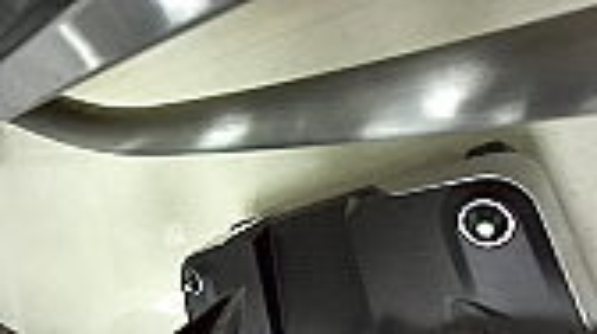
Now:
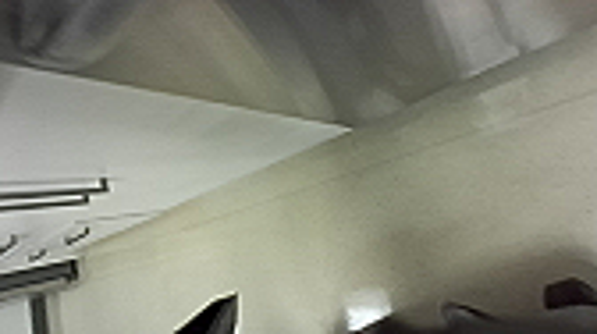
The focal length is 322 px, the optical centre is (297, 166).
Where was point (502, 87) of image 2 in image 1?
out of view
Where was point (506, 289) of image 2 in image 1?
[428, 161]
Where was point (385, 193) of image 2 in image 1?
[326, 55]
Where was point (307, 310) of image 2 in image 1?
[226, 183]
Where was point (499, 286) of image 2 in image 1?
[422, 157]
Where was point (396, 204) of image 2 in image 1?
[335, 67]
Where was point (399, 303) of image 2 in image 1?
[320, 175]
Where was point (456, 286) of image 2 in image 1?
[380, 157]
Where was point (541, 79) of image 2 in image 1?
out of view
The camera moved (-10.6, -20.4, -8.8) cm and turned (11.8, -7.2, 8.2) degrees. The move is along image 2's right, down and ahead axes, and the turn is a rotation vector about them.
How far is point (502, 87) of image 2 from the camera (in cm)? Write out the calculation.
In image 1: out of view, so can't triangulate
Depth ~ 76.2 cm
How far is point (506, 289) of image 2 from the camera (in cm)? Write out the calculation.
In image 1: (428, 161)
Lens distortion: small
Without the rotation = (428, 161) rotated by (-11.8, 7.2, -8.2) degrees = (483, 206)
Shift in y = 206 - 289 = -83 px
Pixels from centre = 206 - 166 = 40 px
Depth = (focal length * move down - pixels from centre * move ahead) / shift = (322 * (-20.4) - 40 * (-8.8)) / (-83) = (-6568.8 - (-352)) / (-83) = -6216.8 / (-83) = 74.9 cm
